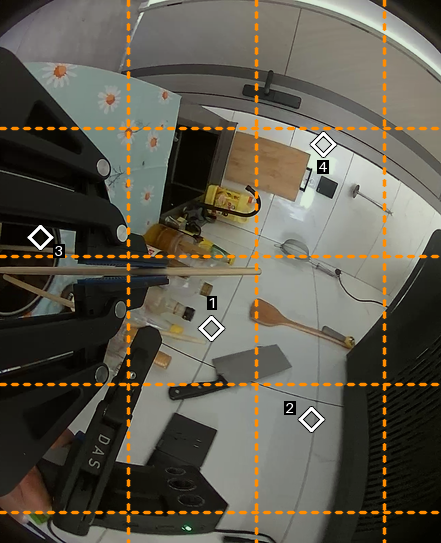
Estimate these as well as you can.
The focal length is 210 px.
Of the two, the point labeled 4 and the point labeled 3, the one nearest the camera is the point labeled 3.
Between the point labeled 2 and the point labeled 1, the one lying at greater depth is the point labeled 1.
